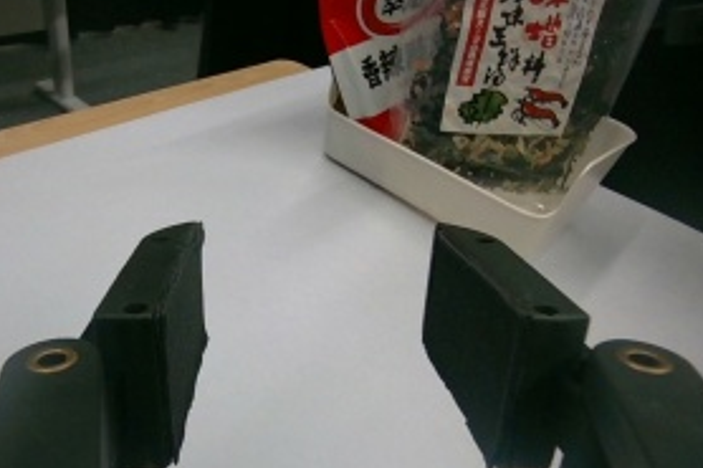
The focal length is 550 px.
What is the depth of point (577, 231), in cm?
50.1
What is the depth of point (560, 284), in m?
0.433
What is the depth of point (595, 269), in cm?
45.9
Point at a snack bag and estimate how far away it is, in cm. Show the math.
Position in the image: (481, 72)
Endpoints: (342, 91), (615, 91)
Apparent size = 615 − 342 = 273 px
Real size ≈ 20.9 cm
Distance = focal length × real size / apparent size = 550 × 20.9 / 273 = 42.1 cm
